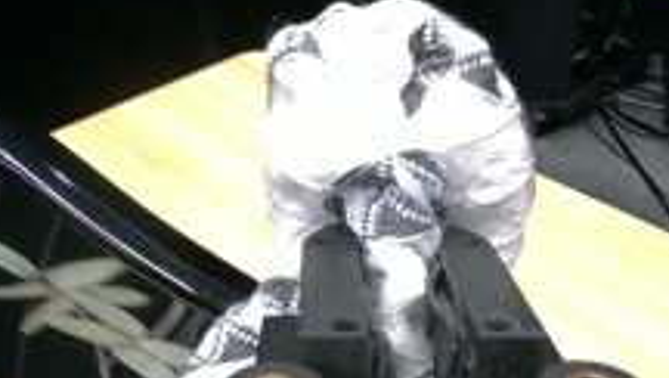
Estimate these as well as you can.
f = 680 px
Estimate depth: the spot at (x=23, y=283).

4.9 in

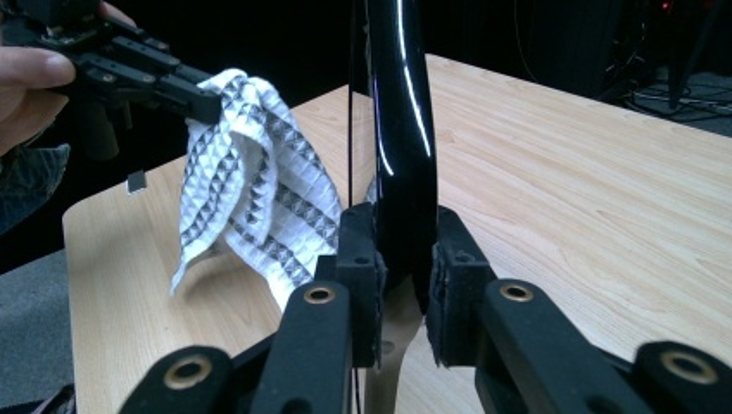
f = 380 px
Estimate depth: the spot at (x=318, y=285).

2.8 in

